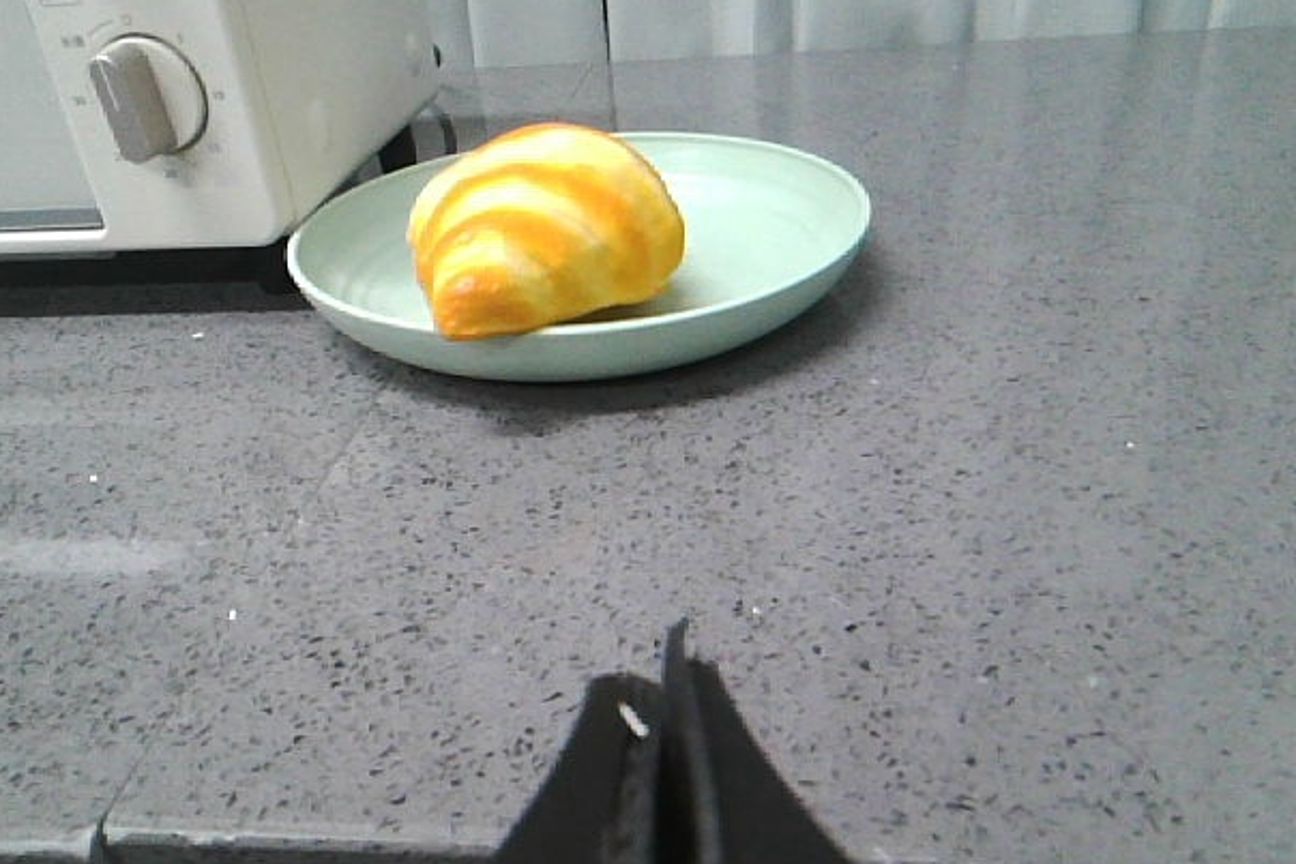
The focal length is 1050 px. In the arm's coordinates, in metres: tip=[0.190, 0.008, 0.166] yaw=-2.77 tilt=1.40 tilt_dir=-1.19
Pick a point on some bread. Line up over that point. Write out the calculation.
Bread: pixel (550, 226)
Spot straight below the gripper: below the picture
Gap right in the picture ≈ -0.026 m
Gap up in the picture ≈ 0.193 m
Picture right, in the arm's axes = (cos(yaw), sin(yaw)) = (cos(-2.77), sin(-2.77)) = (-0.932, -0.363)
Picture up, in the arm's axes = (-sin(yaw), cos(yaw)) = (0.363, -0.932)
Move = gap right * picture right + gap up * picture up = -0.026 * (-0.932, -0.363) + 0.193 * (0.363, -0.932) = (0.094, -0.170) m
New position = tip + move = (0.190, 0.008) + (0.094, -0.170) = (0.284, -0.162) m
Distance to move = sqrt(0.094^2 + (-0.170)^2) = 0.194 m
Lined up before moving (within 0.02 m)? 0.194 >= 0.02, so no
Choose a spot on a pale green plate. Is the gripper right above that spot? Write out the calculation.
Pale green plate: pixel (775, 215)
Spot straight below the gripper: below the picture
Gap right in the picture ≈ 0.046 m
Gap up in the picture ≈ 0.308 m
Picture right, in the arm's axes = (cos(yaw), sin(yaw)) = (cos(-2.77), sin(-2.77)) = (-0.932, -0.363)
Picture up, in the arm's axes = (-sin(yaw), cos(yaw)) = (0.363, -0.932)
Move = gap right * picture right + gap up * picture up = 0.046 * (-0.932, -0.363) + 0.308 * (0.363, -0.932) = (0.069, -0.304) m
New position = tip + move = (0.190, 0.008) + (0.069, -0.304) = (0.259, -0.296) m
Distance to move = sqrt(0.069^2 + (-0.304)^2) = 0.312 m
Lined up (within 0.02 m)? 0.312 >= 0.02, so no
